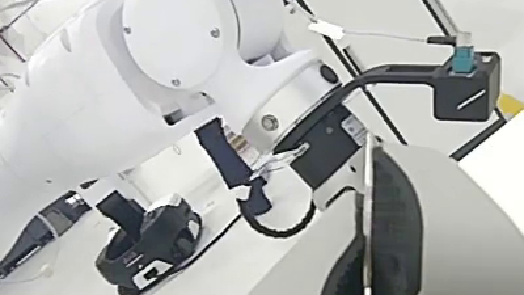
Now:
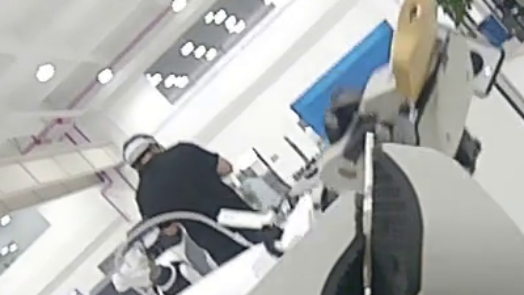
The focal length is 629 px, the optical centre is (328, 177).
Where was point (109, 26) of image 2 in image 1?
out of view
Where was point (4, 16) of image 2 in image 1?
out of view
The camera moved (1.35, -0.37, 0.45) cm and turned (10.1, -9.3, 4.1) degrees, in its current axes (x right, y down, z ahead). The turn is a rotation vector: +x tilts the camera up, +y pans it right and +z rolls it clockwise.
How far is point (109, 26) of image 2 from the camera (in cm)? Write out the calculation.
Match in image 1: out of view, so can't triangulate
Depth ≈ 672.6 cm
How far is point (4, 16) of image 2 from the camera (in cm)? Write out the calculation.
Match in image 1: out of view, so can't triangulate
Depth ≈ 577.3 cm
